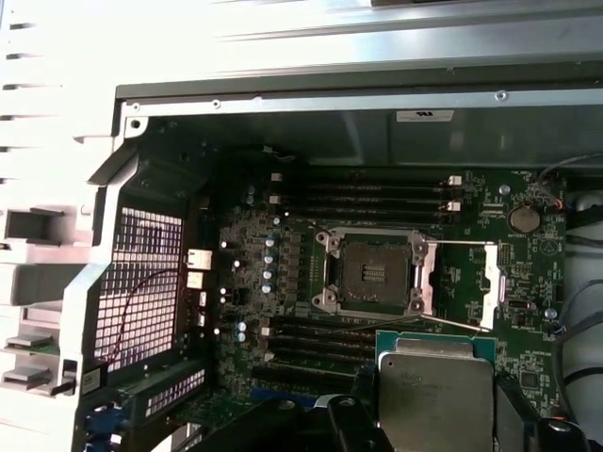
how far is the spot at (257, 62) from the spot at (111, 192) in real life I get 6.7 inches.
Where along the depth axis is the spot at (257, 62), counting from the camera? About 11.6 inches.
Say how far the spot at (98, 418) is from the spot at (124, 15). Around 12.9 inches, point to point.
